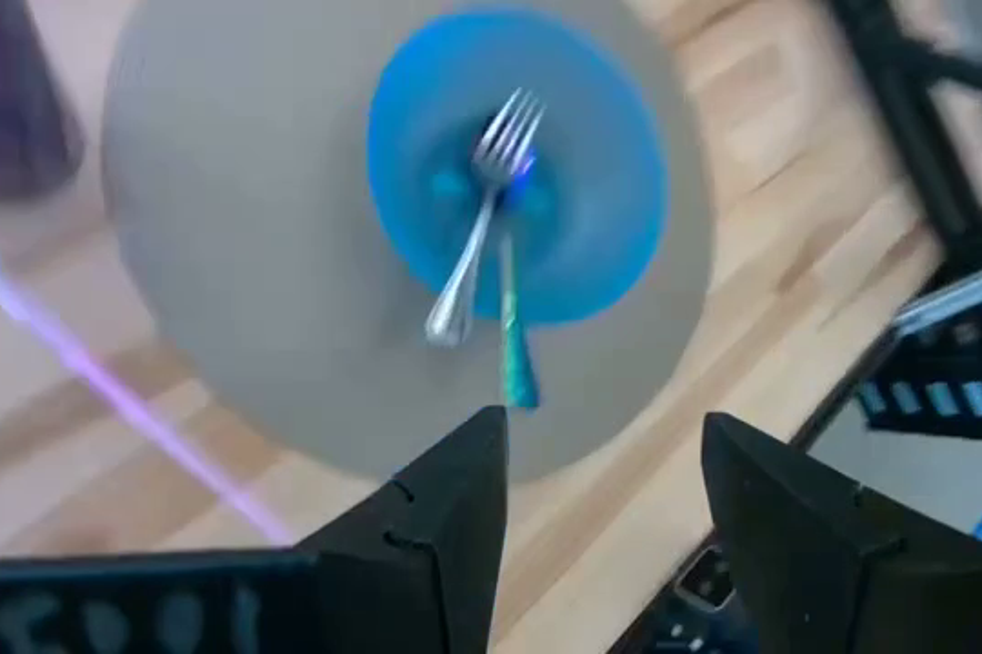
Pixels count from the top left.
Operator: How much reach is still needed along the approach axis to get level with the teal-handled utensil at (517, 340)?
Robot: That'd be 6.7 in.
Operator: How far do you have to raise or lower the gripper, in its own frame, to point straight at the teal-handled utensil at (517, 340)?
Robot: You'd move 1.8 in down.
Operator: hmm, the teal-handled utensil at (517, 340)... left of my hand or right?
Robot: The teal-handled utensil at (517, 340)? left.
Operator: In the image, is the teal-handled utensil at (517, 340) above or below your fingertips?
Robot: The teal-handled utensil at (517, 340) appears above the fingertips in the image.
